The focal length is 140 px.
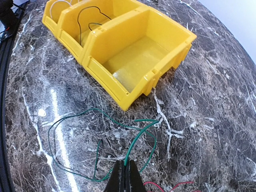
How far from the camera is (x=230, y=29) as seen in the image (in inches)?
14.13

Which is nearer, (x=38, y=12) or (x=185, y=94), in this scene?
(x=185, y=94)

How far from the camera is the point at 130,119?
23.1 cm

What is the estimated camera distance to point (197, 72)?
0.268 m

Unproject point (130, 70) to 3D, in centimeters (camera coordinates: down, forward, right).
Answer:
(-5.1, 26.7, 1.3)

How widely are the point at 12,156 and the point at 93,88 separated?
0.228 metres

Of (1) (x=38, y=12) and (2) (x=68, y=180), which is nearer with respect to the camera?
(2) (x=68, y=180)

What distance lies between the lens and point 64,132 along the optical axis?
22.3 centimetres

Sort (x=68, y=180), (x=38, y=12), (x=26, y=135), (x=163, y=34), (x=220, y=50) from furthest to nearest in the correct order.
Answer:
(x=38, y=12)
(x=220, y=50)
(x=163, y=34)
(x=26, y=135)
(x=68, y=180)

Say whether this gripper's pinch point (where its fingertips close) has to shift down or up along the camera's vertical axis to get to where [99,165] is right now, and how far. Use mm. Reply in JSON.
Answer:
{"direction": "down", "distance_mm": 61}

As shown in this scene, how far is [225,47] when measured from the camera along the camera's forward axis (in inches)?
11.91

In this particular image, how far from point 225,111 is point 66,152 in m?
0.320

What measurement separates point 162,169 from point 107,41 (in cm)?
23.8

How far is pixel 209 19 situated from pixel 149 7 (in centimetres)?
27.7

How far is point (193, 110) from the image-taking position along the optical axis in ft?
0.771

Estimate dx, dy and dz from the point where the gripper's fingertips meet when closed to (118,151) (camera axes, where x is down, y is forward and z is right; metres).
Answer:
(0.038, 0.117, -0.009)

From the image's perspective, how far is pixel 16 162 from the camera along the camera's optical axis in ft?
0.637

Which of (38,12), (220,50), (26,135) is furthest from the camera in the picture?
(38,12)

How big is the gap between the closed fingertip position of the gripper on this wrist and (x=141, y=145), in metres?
0.127

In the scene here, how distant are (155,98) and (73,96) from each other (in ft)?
0.503

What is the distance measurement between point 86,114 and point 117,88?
3.01 inches

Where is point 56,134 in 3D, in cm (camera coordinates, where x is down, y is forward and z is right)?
(6.8, 22.1, -12.2)

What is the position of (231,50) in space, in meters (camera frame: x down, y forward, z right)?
(-0.133, 0.299, 0.314)

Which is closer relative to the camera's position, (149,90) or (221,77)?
(149,90)

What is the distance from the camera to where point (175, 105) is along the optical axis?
0.786 ft

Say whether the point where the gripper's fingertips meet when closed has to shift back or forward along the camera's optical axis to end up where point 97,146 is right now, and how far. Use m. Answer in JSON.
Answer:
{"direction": "forward", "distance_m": 0.120}

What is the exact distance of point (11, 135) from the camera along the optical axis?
21.5cm
